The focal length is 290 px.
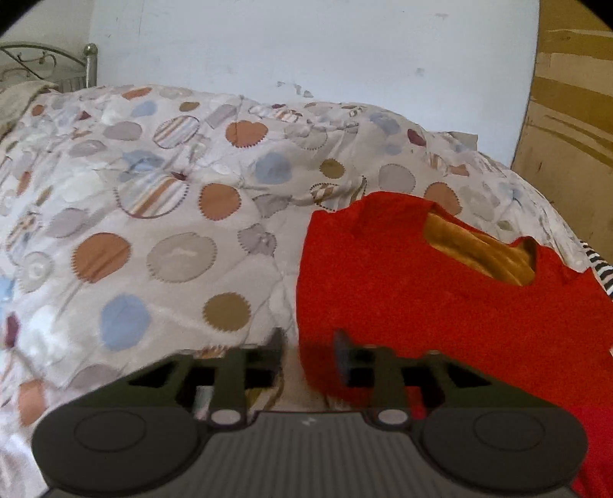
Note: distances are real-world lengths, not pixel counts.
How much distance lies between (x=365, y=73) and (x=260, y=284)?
1.181 metres

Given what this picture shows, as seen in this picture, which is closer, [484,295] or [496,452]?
[496,452]

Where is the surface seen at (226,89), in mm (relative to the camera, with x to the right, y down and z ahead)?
(-382, -808, 1079)

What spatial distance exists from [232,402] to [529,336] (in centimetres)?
26.0

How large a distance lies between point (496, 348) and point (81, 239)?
396 millimetres

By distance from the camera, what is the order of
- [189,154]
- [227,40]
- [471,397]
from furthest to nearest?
1. [227,40]
2. [189,154]
3. [471,397]

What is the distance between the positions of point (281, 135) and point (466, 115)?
1.166 meters

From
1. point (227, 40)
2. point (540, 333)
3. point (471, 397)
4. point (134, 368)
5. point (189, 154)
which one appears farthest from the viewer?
point (227, 40)

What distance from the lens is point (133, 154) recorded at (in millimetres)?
322

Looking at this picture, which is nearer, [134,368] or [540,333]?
[134,368]

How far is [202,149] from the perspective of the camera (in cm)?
35.1

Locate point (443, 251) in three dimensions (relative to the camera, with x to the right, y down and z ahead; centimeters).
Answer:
(14.8, -1.6, 29.2)

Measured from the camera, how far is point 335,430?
0.055 meters

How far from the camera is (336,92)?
1072 mm

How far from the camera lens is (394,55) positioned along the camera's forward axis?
37.04 inches

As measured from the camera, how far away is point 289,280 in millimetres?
250

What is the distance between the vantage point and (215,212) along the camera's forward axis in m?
0.296

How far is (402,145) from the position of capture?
42.5 cm

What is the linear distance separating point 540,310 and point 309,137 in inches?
14.52

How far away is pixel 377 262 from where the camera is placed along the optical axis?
25.1cm

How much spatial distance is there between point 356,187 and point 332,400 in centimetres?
28.1

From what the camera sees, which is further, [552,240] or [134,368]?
[552,240]

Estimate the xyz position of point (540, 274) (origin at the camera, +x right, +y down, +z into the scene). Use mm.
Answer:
(294, 11, 273)
